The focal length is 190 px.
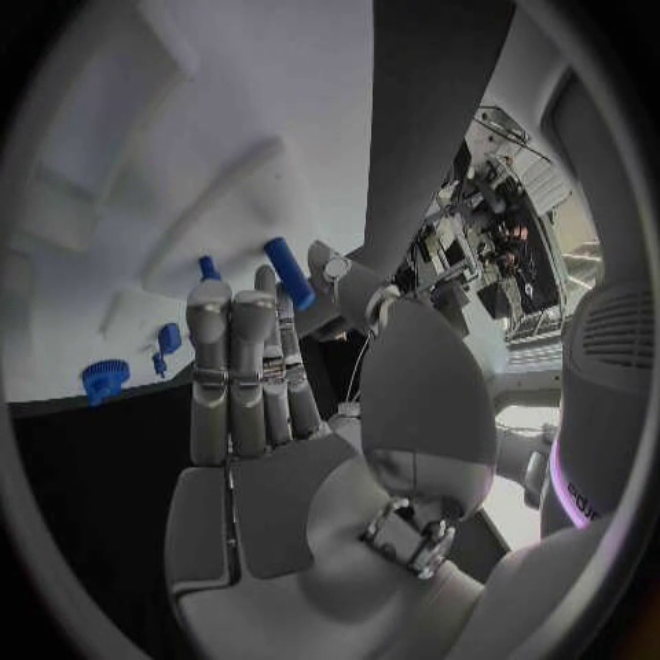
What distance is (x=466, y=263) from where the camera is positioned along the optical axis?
3.500 feet

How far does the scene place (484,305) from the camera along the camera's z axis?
9.137ft

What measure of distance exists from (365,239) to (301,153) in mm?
158

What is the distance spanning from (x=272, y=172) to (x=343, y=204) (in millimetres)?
69

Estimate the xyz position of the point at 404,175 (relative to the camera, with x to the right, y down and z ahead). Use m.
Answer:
(0.072, -0.112, 0.136)

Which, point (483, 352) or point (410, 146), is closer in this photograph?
point (410, 146)

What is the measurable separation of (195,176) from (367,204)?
14.4 cm

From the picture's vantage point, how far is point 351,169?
105 millimetres

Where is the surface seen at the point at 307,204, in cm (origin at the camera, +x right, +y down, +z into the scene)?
(-1.2, -6.9, 11.6)

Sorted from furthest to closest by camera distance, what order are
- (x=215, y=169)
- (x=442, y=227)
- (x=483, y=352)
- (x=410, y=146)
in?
(x=483, y=352), (x=442, y=227), (x=410, y=146), (x=215, y=169)

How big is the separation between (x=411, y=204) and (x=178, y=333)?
0.27m

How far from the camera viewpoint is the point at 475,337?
9.589 ft

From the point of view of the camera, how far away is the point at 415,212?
0.21m

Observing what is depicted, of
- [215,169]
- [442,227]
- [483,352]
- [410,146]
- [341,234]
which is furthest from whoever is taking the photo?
[483,352]

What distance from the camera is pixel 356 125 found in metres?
0.08

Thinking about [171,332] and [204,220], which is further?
[171,332]

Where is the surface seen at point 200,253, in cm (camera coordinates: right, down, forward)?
(-7.7, -3.7, 9.5)

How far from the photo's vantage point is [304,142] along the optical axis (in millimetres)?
75

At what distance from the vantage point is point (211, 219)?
0.08 metres

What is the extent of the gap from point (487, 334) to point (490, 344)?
0.542ft

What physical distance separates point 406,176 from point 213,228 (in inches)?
6.36

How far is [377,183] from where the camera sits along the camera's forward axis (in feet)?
0.45

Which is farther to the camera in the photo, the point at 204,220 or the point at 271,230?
the point at 271,230
